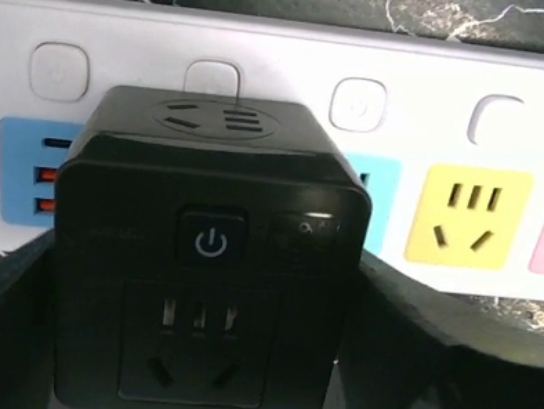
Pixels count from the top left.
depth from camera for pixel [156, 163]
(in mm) That's 94 mm.
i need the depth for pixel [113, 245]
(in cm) Its depth is about 9.8 cm.
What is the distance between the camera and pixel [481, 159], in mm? Looks like 167 mm.
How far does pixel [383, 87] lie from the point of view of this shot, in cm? I'd say 15.4 cm.
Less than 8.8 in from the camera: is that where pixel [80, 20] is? Yes
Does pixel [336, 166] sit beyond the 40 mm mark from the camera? Yes
